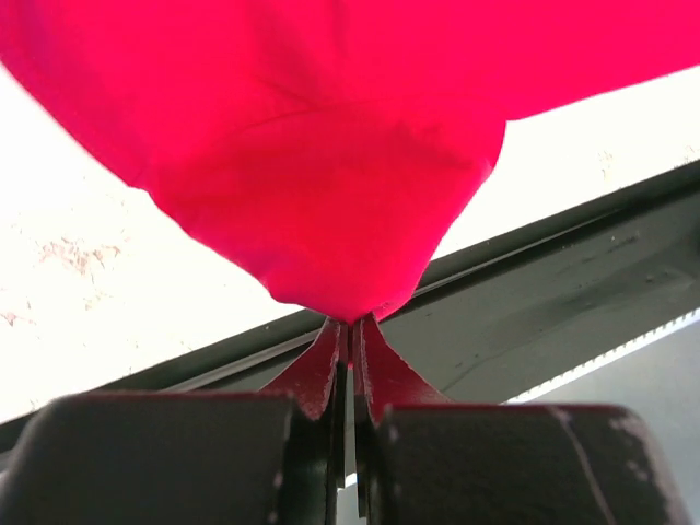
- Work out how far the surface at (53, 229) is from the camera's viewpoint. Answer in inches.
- 8.2 inches
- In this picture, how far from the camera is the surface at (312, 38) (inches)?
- 8.0 inches
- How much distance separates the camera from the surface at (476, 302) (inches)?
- 11.9 inches
